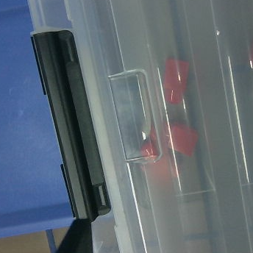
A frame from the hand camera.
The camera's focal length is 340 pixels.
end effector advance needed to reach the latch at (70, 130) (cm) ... 14.6
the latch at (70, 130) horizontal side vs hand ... left
